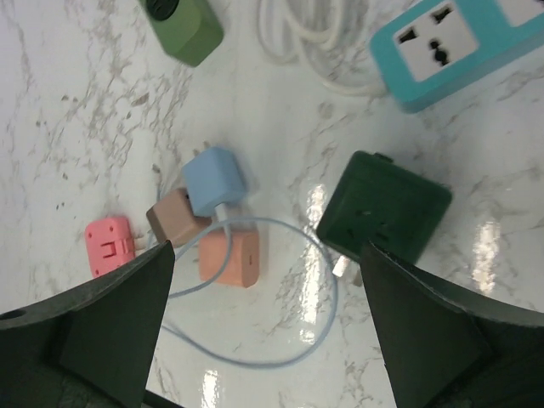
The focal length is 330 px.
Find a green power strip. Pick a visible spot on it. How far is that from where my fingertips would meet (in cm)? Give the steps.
Where the fingertips would meet: pixel (266, 251), depth ≈ 14.9 cm
Green power strip: pixel (382, 204), depth ≈ 17.5 cm
Forward = object depth − fingertip depth = 17.5 − 14.9 = 2.6 cm
Right of the fingertips ≈ 6.1 cm
Down from the fingertips ≈ -2.1 cm
Distance = √(forward² + right² + down²) = √(2.6² + 6.1² + (-2.1)²) = 7.0 cm
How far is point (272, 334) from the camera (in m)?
0.27
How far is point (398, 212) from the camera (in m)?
0.17
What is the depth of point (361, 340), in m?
0.24
